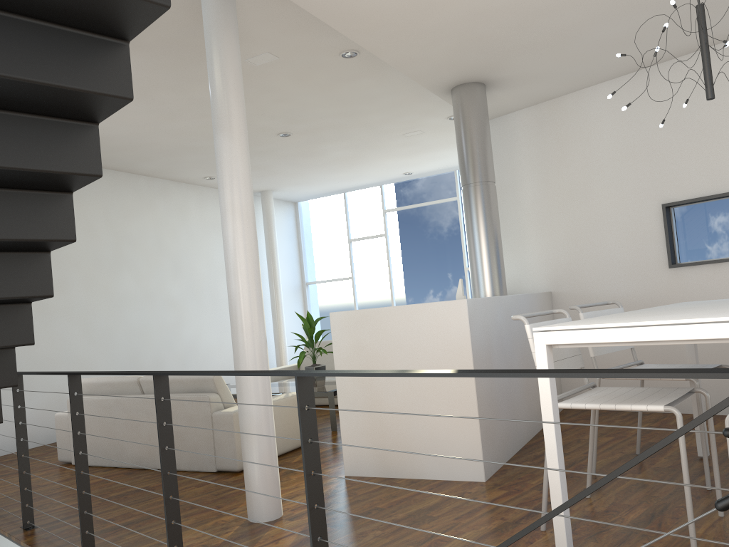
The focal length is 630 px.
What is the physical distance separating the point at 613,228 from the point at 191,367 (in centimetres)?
443

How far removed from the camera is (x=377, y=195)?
812cm

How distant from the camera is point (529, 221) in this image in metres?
4.65

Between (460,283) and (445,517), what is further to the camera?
(460,283)

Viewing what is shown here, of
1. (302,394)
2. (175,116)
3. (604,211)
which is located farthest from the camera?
(175,116)

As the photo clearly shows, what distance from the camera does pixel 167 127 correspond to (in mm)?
4925

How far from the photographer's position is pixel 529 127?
462 centimetres

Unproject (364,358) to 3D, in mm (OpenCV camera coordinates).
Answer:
(2, 345, 3180)

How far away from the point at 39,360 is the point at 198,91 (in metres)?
2.64

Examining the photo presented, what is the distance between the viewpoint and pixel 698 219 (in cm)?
393

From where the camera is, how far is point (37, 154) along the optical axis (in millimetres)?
1828

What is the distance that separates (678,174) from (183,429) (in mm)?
3382

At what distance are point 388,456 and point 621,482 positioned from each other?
1069mm

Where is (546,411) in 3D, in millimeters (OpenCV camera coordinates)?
(570, 380, 1977)

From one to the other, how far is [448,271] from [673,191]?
387 centimetres

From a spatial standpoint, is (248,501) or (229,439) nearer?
(248,501)

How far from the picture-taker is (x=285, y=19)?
3329 millimetres

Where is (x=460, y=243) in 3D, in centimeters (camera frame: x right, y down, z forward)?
(115, -55, 760)

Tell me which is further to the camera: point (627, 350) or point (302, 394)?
point (627, 350)

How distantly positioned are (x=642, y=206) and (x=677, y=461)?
180 centimetres

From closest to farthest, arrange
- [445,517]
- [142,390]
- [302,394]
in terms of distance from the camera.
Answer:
[302,394]
[445,517]
[142,390]

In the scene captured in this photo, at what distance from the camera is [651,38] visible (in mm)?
3547

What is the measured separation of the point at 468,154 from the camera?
397cm
